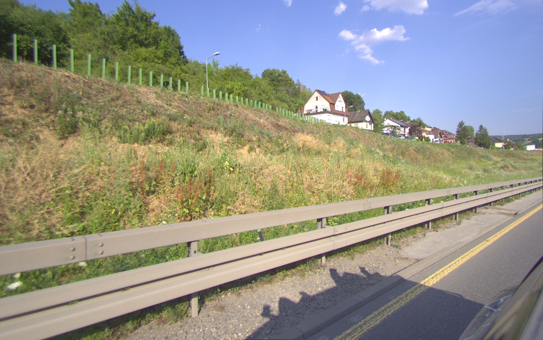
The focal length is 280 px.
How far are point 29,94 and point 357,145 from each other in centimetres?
1946

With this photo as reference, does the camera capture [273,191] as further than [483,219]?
No

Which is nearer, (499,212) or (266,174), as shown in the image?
(266,174)

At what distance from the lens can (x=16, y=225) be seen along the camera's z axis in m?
3.83

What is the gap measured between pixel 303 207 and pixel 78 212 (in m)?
5.11

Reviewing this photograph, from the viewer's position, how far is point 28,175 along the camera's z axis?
4619 millimetres

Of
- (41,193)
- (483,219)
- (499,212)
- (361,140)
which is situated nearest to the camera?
(41,193)

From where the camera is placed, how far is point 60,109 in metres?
8.35

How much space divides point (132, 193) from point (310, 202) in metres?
4.56

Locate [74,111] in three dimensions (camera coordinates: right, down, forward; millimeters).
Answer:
(-6022, -1665, 8750)

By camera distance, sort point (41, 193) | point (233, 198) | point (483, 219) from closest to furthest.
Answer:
1. point (41, 193)
2. point (233, 198)
3. point (483, 219)

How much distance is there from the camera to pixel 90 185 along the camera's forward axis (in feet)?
17.0

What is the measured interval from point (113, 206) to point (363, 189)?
813 centimetres

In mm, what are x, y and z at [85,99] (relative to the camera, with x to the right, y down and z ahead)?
(-5695, -2022, 8765)

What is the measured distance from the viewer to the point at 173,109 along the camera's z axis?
12364 millimetres

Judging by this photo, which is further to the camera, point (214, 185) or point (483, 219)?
point (483, 219)

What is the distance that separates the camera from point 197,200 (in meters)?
5.92

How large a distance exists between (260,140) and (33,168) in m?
10.1

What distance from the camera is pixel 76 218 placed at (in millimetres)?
4561

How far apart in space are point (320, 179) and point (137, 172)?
5.34 meters

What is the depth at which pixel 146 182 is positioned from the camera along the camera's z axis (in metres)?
5.71

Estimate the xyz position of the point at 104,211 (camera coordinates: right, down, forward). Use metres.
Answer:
(-2.72, 0.71, 4.68)

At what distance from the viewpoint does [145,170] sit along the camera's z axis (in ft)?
17.9
